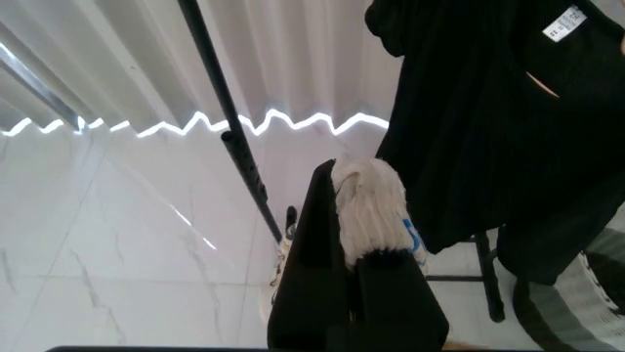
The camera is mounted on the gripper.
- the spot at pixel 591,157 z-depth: 0.371 metres
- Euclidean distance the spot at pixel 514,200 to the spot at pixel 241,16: 1.104 metres
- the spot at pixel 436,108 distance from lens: 0.553 metres
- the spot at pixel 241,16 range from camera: 1.177 metres
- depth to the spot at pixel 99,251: 1.249 metres
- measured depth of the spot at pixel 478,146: 0.504 metres
